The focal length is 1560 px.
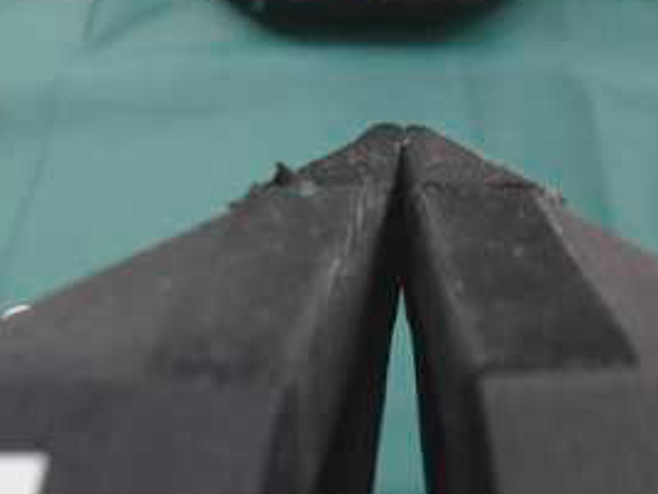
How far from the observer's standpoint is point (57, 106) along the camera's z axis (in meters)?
0.596

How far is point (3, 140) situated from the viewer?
57.6 centimetres

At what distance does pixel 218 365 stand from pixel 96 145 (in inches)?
20.37

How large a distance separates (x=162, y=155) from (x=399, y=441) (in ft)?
0.539

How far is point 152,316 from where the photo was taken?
0.241ft

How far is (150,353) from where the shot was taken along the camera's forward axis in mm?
69

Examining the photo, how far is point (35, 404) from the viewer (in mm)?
63

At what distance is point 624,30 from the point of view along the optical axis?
2.127 ft

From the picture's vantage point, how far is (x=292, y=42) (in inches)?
25.19

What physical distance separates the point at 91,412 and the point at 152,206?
490 mm

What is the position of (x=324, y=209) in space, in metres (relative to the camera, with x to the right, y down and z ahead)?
(0.000, -0.002, 0.096)

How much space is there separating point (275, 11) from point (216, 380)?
1.924 feet

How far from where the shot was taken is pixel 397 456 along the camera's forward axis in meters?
0.463

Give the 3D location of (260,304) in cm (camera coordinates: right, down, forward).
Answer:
(-0.3, 0.3, 7.7)

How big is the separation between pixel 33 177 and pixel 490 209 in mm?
478

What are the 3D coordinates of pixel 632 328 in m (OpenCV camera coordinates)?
(0.014, 0.004, 0.073)

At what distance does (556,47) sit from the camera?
0.636 meters
